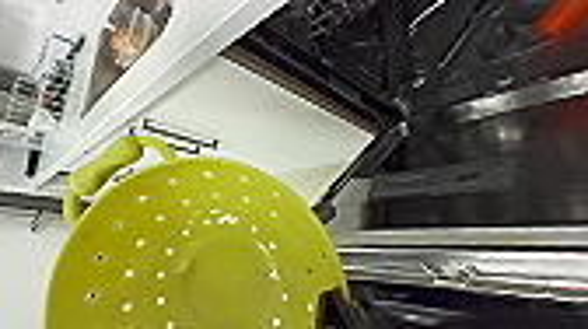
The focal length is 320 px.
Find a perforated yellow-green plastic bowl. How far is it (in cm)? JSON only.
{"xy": [197, 250], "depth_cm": 18.4}
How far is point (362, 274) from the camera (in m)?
0.415
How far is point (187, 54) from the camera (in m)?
0.529
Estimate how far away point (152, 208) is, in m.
0.175
